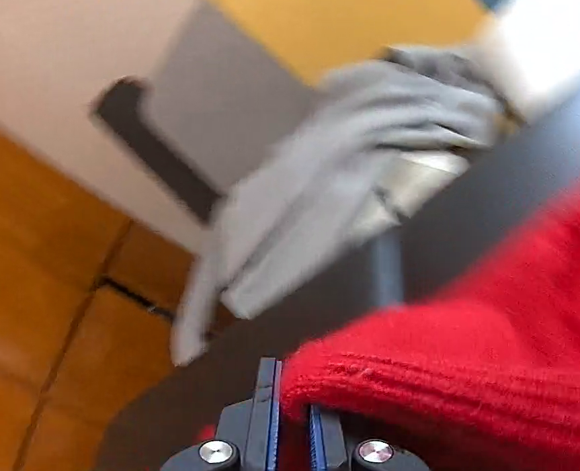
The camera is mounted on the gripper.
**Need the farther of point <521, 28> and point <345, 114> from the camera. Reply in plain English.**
That's point <345, 114>.

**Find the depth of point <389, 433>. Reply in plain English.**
It's 3.6 in away.

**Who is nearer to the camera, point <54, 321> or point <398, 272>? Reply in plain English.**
Point <398, 272>.

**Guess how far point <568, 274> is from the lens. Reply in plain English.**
Roughly 6.5 in.

